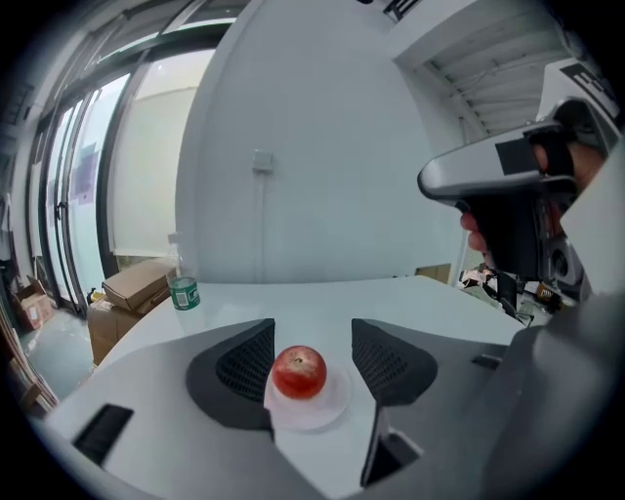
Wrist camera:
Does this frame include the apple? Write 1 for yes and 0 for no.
1
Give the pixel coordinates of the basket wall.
can't see any basket wall
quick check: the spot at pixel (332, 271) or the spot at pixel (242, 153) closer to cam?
spot at pixel (242, 153)
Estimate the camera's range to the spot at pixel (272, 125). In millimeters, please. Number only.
517
